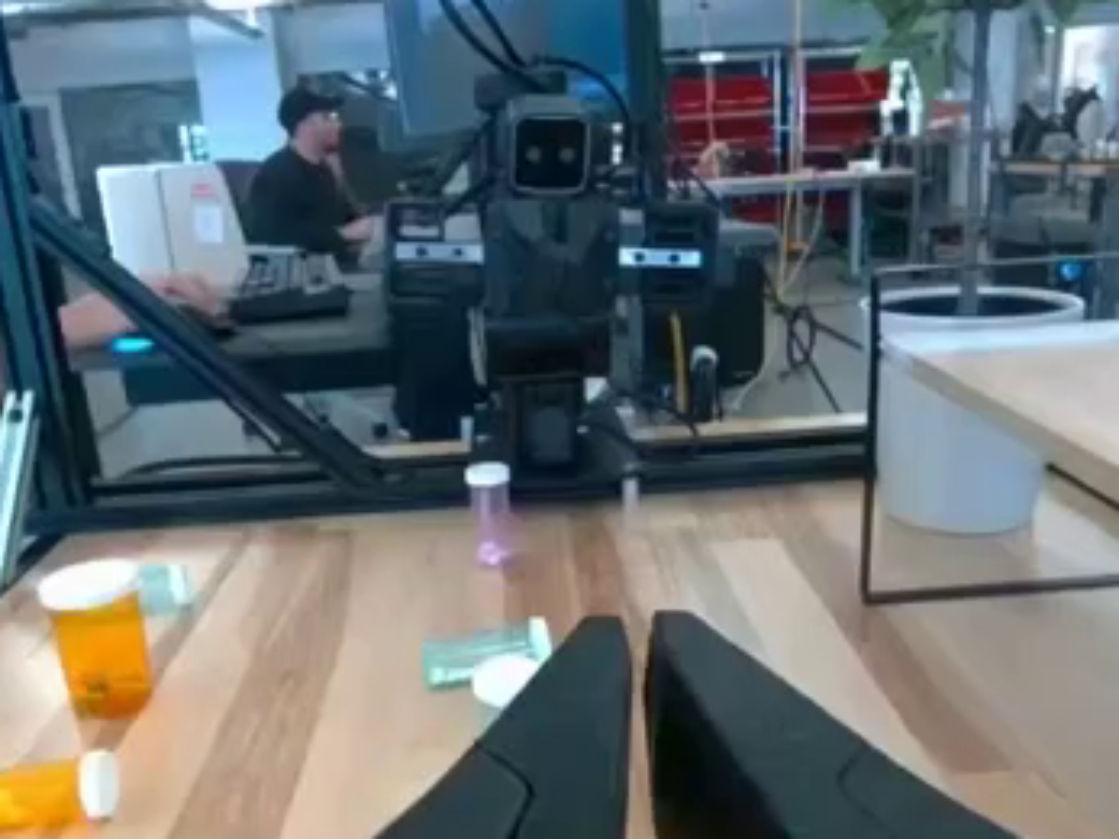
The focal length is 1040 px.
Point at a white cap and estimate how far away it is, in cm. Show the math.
Position in the image: (85, 585)
Edge pixels: (39, 594), (137, 578)
Apparent span = √((137 - 39)² + (594 - 578)²) = 99 px
Physical span ≈ 4.5 cm
Distance = focal length × physical span / apparent span = 1040 × 4.5 / 99 = 47.3 cm
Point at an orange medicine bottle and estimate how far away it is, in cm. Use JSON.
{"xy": [56, 795], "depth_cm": 42.0}
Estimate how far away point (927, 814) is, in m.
0.064
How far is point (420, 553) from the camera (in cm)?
68.9
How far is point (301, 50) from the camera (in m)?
4.091
